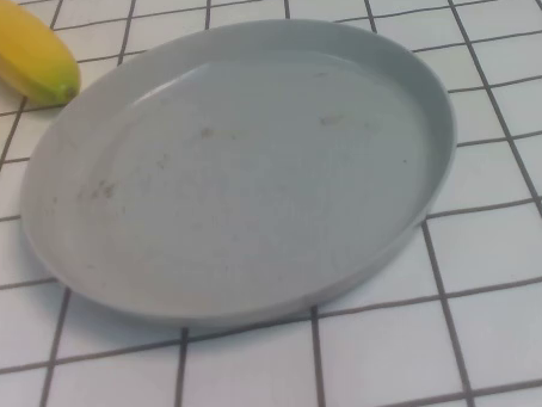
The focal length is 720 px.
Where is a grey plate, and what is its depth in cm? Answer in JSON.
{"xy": [244, 162], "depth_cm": 34.2}
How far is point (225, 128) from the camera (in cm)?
36.2
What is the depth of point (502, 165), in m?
0.330
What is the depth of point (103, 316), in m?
0.288
